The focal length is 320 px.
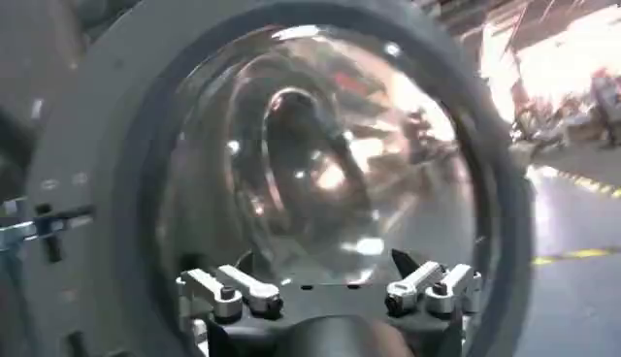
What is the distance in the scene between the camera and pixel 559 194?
98.22 inches

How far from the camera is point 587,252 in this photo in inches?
52.65

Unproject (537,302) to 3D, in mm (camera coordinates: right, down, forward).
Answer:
(780, 413, 1097)

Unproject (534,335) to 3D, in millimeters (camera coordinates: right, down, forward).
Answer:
(655, 449, 934)

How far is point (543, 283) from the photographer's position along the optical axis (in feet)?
3.959

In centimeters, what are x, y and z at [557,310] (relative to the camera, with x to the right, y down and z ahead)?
(78.5, 40.9, 101.3)

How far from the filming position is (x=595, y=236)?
4.845ft

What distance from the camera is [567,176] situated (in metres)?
3.094

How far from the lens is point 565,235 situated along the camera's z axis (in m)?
1.617

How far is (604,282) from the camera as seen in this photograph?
3.543 feet

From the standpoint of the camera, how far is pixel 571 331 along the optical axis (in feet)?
2.936

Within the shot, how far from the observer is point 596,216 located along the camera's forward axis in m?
1.731
